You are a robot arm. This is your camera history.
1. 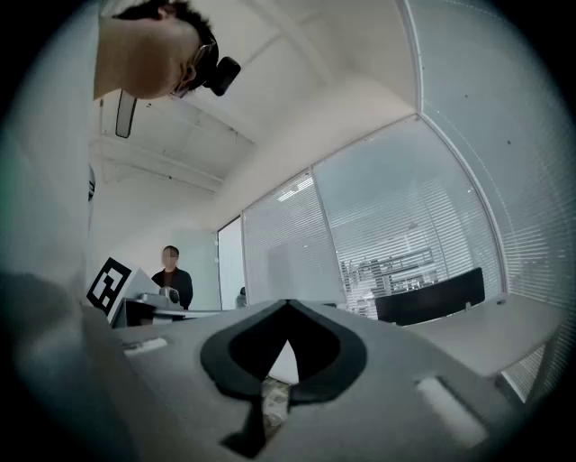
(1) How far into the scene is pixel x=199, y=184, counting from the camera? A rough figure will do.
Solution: approx. 2.3 metres
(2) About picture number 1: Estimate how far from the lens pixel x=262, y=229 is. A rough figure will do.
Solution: approx. 1.6 metres
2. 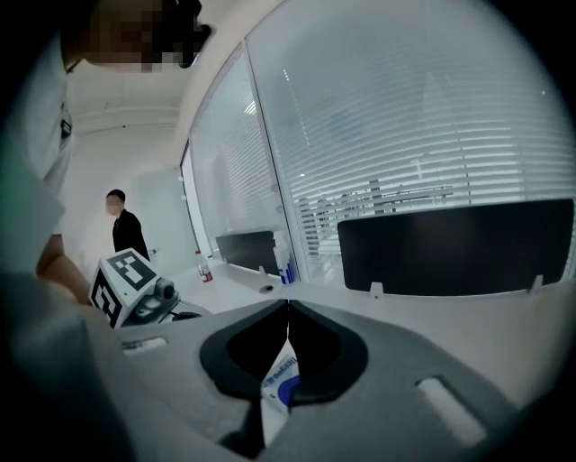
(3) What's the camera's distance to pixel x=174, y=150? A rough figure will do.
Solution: approx. 1.5 metres
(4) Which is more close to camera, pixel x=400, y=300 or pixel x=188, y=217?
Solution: pixel x=400, y=300
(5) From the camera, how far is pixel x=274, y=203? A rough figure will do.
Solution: approx. 0.6 metres
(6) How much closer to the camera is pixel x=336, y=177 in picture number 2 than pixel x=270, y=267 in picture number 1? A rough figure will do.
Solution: 1.0 metres
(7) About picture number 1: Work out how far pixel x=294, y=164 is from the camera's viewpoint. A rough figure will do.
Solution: approx. 1.4 metres
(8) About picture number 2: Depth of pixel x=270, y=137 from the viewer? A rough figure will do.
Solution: approx. 0.5 metres
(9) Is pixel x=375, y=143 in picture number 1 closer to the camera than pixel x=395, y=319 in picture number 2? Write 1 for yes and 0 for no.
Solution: 0
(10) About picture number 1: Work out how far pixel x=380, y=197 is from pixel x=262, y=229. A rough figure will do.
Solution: approx. 1.2 metres
